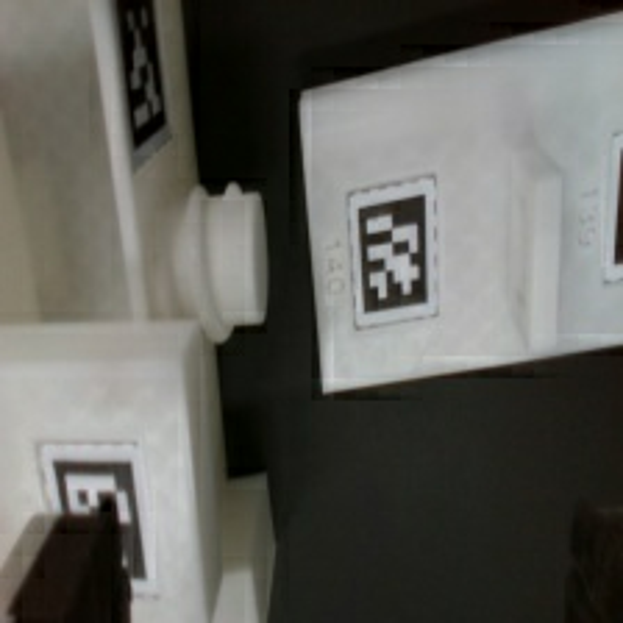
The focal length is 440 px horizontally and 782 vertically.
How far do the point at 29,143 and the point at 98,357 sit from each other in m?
0.076

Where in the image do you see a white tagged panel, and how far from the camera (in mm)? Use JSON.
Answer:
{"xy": [446, 246], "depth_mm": 133}

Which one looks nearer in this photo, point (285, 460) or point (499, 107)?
point (499, 107)

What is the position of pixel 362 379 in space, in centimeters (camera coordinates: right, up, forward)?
(1.5, -1.3, 14.4)

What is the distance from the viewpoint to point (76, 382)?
0.100m

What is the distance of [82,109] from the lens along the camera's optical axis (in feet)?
0.469

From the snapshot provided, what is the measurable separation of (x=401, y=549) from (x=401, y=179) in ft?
0.287

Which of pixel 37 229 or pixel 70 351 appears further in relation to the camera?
pixel 37 229

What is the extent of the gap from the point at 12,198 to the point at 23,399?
0.066m

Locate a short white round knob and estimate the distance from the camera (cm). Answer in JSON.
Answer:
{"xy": [218, 257], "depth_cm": 11.0}

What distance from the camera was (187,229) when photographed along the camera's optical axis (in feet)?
0.359

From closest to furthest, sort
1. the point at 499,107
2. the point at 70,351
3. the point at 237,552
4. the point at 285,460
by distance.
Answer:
1. the point at 70,351
2. the point at 499,107
3. the point at 237,552
4. the point at 285,460

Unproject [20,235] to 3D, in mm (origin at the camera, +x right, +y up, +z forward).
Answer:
(-101, 14, 151)

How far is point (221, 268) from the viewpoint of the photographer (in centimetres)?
11.1

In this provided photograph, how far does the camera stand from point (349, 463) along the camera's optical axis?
0.546ft

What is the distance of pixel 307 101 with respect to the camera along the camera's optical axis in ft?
0.421

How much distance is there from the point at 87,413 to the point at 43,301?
0.075m

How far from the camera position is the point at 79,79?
141mm

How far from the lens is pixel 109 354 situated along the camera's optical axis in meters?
0.099
